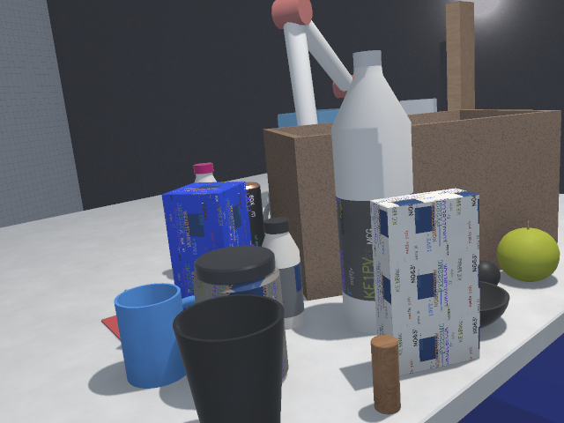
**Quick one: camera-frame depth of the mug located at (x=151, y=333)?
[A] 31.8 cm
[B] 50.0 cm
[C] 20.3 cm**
B

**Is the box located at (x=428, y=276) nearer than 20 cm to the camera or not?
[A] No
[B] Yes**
A

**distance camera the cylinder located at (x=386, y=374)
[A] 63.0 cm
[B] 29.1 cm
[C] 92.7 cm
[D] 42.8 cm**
D

